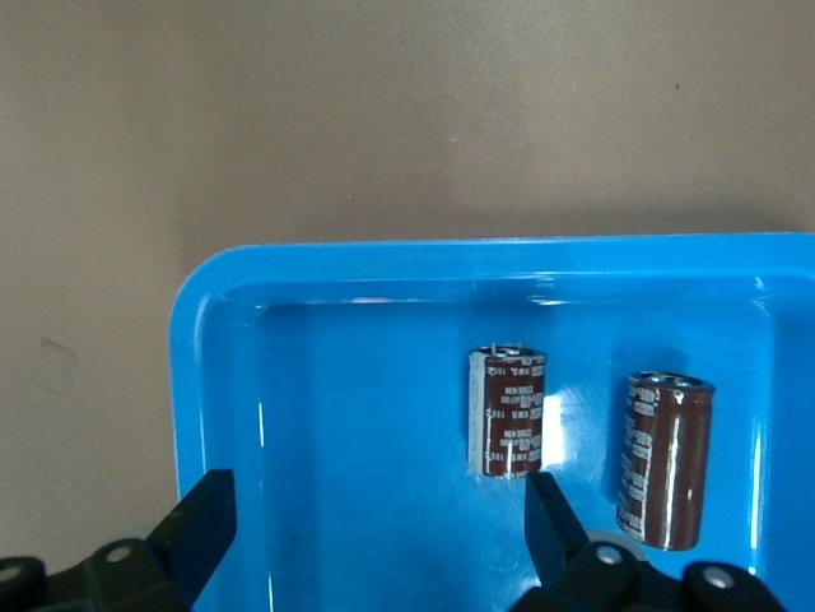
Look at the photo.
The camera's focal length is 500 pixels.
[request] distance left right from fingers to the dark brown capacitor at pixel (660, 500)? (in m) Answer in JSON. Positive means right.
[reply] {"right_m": 0.102}
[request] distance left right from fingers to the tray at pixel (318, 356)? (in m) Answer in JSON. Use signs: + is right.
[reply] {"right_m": -0.030}
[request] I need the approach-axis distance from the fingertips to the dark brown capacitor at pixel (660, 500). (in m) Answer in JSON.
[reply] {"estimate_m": 0.016}
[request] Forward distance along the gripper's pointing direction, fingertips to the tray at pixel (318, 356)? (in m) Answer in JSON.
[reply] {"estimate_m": 0.057}
